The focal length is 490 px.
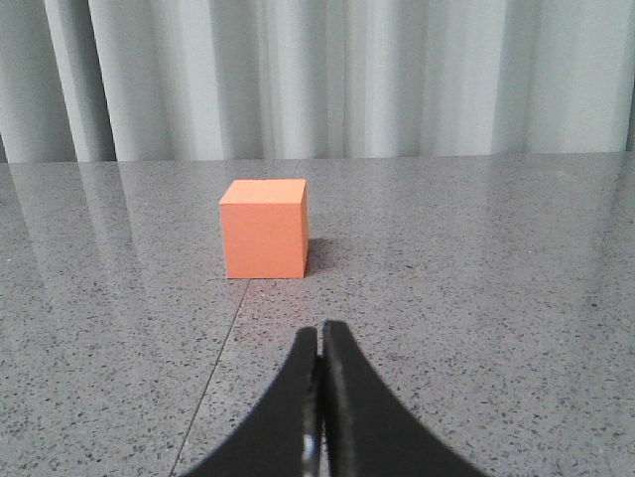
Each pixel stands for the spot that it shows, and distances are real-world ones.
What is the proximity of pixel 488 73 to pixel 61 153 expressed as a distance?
2.142 feet

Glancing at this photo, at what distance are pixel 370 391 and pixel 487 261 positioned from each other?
1.079ft

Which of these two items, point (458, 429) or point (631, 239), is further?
point (631, 239)

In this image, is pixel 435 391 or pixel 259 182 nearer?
pixel 435 391

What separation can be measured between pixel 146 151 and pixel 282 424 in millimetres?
738

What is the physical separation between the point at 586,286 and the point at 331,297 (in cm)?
17.9

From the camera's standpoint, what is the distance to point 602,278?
35.5 centimetres

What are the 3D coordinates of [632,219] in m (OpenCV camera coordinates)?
(0.295, -0.007, 0.457)

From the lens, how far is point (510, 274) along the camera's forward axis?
1.201 ft

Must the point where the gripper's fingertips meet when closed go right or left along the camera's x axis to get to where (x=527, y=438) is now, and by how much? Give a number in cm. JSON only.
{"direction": "right", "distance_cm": 9.4}

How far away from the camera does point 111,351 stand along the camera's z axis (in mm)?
295

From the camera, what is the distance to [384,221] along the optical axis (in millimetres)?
476

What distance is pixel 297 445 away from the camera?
0.068 metres

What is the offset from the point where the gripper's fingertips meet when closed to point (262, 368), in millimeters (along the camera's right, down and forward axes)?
(-32, 47, 158)

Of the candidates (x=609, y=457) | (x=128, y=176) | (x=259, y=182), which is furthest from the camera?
(x=128, y=176)

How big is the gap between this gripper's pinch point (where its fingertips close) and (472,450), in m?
0.139

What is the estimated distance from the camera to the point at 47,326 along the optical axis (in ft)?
1.061

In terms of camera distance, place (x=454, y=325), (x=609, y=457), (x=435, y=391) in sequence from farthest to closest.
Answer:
(x=454, y=325) → (x=435, y=391) → (x=609, y=457)

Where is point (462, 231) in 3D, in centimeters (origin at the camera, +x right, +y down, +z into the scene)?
(13.5, 0.4, 44.5)

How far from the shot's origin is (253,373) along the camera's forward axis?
27.1 centimetres

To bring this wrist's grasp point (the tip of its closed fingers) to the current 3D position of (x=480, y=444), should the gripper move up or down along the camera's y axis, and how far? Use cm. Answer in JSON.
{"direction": "down", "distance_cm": 6.6}

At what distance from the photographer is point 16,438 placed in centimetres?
23.4

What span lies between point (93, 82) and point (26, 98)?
0.347 ft

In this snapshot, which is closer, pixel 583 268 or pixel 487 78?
pixel 583 268

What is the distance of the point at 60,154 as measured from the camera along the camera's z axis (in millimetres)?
778

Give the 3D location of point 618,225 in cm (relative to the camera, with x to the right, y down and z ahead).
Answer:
(27.5, -0.2, 44.5)
